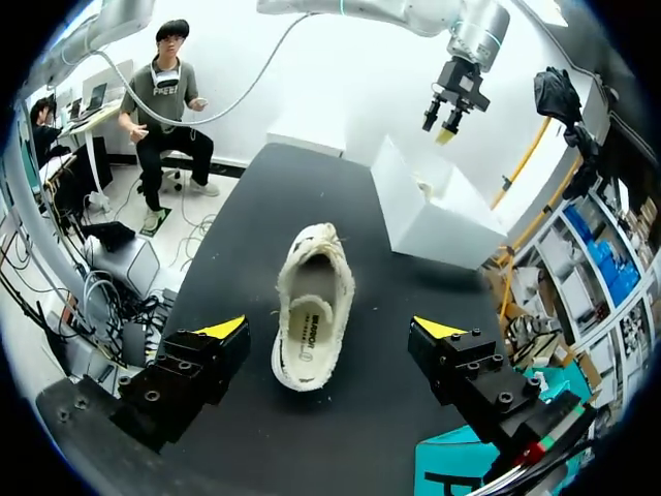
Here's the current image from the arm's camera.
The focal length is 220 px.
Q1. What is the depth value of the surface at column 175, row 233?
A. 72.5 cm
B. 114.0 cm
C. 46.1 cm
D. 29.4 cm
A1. B

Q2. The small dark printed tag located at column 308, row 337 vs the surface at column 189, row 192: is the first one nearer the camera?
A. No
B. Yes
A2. B

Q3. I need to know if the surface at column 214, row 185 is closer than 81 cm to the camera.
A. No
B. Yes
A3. A

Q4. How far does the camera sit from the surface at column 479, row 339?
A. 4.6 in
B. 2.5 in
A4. B

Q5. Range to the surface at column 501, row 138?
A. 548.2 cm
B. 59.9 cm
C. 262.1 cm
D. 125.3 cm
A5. D

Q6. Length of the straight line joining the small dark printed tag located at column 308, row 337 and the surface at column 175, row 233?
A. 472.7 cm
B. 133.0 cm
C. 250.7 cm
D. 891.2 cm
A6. B

